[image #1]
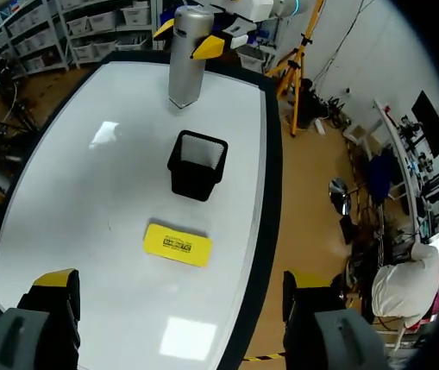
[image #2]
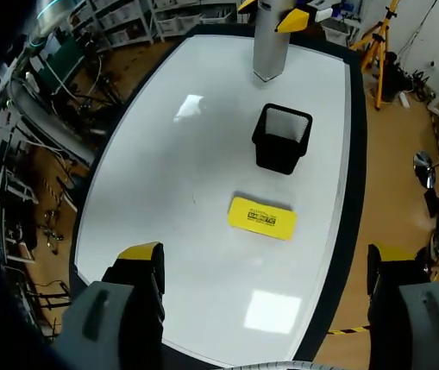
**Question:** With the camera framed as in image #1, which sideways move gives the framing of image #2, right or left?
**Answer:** left

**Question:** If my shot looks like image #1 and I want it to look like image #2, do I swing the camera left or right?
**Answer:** left

